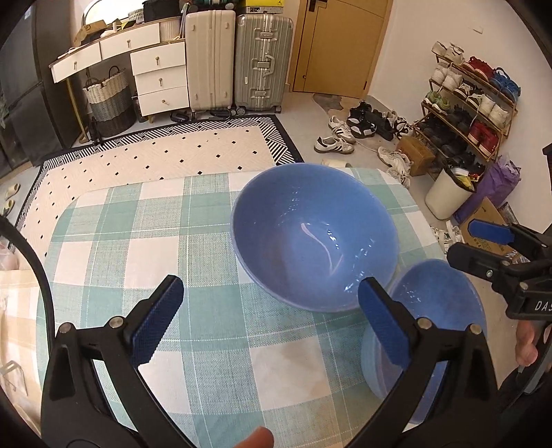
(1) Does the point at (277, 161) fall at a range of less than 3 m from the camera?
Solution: yep
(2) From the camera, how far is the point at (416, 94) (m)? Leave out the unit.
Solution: 1.72
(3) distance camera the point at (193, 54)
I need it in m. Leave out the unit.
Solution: 1.23
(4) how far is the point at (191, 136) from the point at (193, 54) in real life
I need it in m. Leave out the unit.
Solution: 0.71
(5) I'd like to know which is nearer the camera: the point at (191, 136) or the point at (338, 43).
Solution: point at (191, 136)
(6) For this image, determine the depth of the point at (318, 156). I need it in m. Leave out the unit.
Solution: 1.48
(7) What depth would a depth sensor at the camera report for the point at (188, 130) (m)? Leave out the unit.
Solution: 1.57
